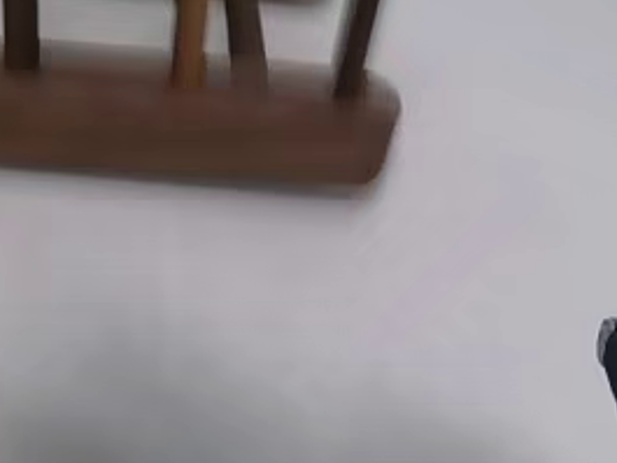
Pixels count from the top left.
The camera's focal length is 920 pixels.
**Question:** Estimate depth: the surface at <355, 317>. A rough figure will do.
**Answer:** approx. 8 inches

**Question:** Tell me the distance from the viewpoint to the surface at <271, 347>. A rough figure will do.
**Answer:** approx. 7 inches

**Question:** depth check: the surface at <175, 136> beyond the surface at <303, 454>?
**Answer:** yes

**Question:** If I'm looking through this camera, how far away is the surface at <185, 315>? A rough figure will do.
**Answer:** approx. 7 inches

